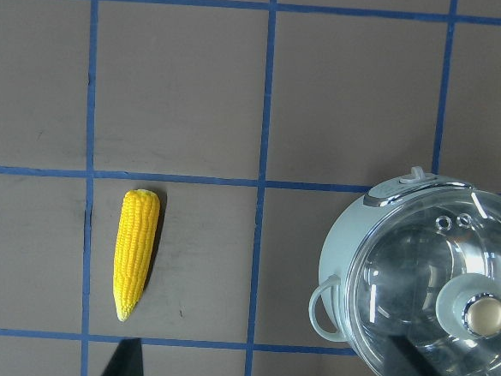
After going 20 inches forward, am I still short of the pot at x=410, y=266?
no

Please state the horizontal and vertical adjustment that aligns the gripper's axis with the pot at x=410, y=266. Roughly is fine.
right 8 inches / down 2 inches

